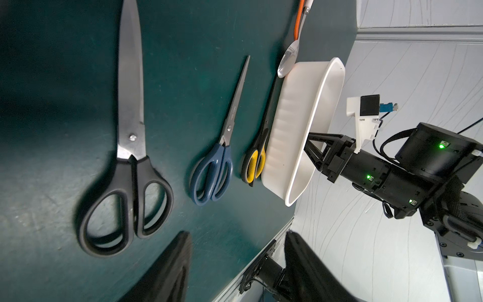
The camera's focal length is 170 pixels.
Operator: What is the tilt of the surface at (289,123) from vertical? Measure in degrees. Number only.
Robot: 10
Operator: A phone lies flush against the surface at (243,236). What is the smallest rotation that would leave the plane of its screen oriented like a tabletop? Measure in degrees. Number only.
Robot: 0
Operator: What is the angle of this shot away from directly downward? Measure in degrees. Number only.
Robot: 58
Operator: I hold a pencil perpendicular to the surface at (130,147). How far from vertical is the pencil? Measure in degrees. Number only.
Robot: 4
